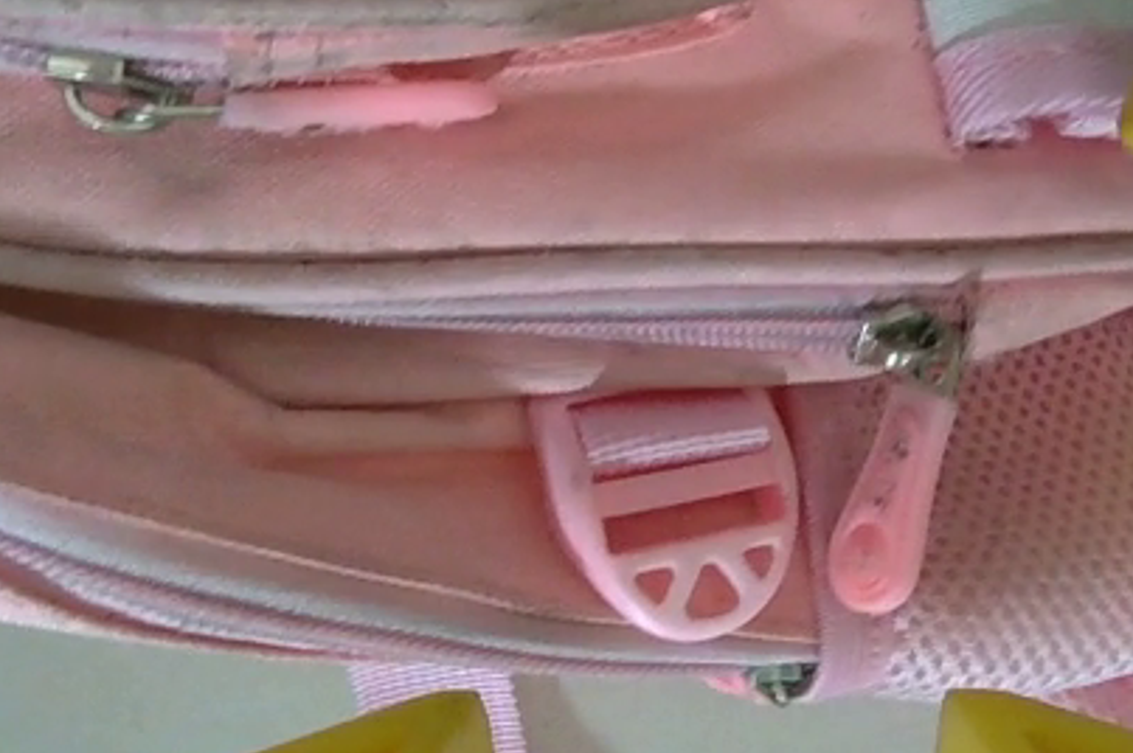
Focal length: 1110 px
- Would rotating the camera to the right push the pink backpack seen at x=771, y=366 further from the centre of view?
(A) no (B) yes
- A
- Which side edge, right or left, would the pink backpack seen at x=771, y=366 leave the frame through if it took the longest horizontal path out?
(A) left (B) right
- A
